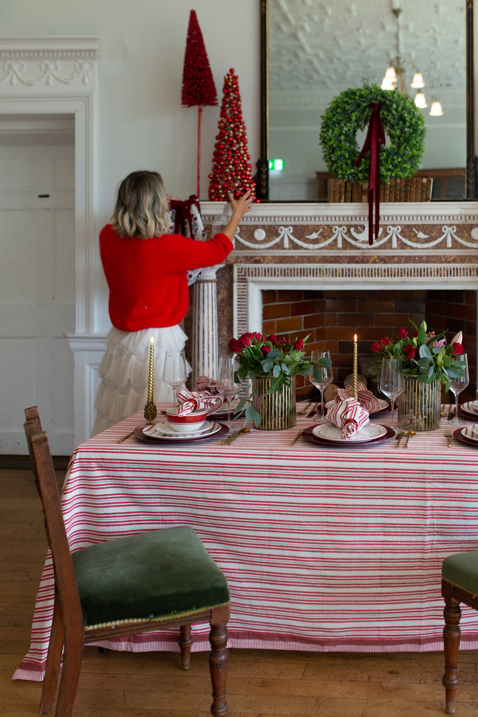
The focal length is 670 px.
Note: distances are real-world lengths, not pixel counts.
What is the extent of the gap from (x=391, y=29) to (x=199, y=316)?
181 cm

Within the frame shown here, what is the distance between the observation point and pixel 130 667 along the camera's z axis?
2007 millimetres

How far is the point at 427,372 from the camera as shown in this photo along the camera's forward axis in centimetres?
202

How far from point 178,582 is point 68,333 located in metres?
2.48

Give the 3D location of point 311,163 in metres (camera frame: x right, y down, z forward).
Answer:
(0.39, -1.04, 3.59)

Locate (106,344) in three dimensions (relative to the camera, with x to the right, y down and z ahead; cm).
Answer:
(-61, -7, 309)

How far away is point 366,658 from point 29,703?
970mm

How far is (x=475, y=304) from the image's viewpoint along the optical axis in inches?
141

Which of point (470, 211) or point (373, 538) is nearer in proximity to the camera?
point (373, 538)

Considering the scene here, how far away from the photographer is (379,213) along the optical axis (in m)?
3.43

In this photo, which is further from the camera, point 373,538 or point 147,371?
point 147,371

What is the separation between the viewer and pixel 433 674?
6.31 feet

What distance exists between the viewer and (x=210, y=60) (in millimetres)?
3643

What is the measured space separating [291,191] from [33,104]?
5.01 ft

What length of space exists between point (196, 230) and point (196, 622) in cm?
234

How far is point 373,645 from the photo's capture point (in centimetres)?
191

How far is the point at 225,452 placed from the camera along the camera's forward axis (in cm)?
187

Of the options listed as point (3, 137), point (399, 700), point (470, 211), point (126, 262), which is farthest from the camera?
point (3, 137)

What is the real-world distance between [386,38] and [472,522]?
273 centimetres

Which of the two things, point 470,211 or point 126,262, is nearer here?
point 126,262

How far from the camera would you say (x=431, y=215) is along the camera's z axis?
3463 millimetres

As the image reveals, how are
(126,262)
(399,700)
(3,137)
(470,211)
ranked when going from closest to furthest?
(399,700), (126,262), (470,211), (3,137)

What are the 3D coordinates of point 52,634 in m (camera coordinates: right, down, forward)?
(-0.47, 0.70, 1.70)
